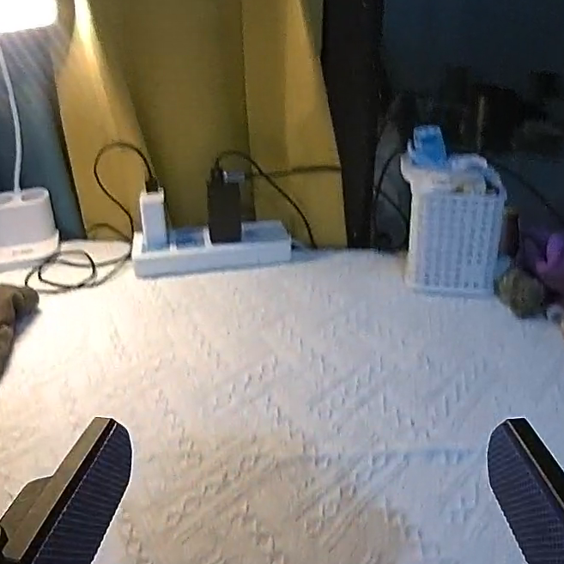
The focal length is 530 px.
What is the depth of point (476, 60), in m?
0.57
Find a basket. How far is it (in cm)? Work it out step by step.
Position in the image: (454, 230)
Endpoints: (409, 223), (499, 236)
Span in the image = √((499 − 409)² + (236 − 223)²) = 91 px
Real span ≈ 9.2 cm
Distance = focal length × real span ÷ span in the image = 530 × 9.2 ÷ 91 = 53.6 cm
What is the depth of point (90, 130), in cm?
56.9
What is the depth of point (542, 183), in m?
0.61
